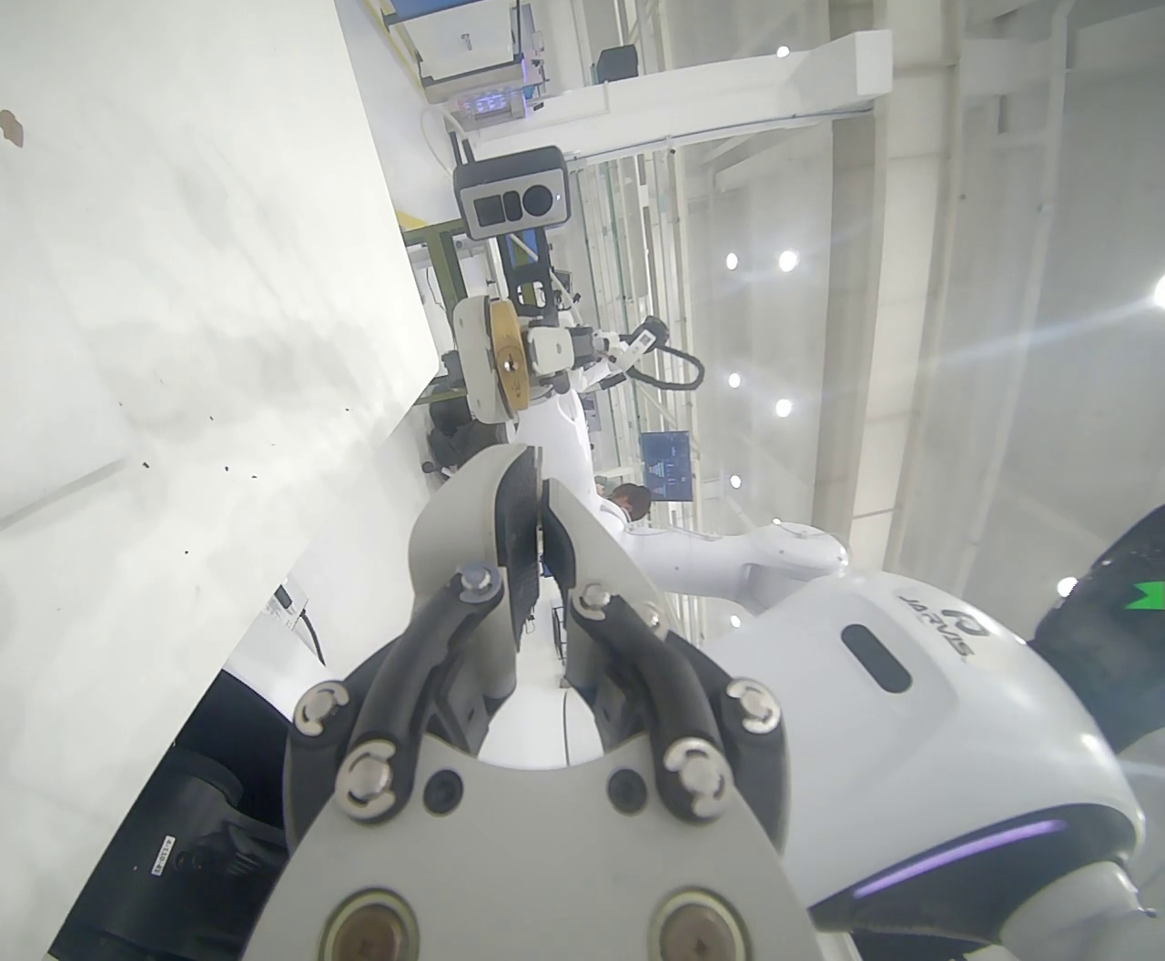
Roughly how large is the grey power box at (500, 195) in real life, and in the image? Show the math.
Real span ~ 6.5 cm
Opposite edges: (458, 204), (568, 182)
Apparent span = sqrt((568 - 458)**2 + (204 - 182)**2) = 112 px
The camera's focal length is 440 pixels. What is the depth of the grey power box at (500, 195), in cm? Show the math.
Depth = focal length * real span / apparent span = 440 * 6.5 / 112 = 25.5 cm
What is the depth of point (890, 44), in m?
2.48
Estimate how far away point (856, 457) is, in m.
3.88
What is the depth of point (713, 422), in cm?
536.2
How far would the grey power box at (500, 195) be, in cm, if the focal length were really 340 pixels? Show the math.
Depth = focal length * real span / apparent span = 340 * 6.5 / 112 = 19.7 cm
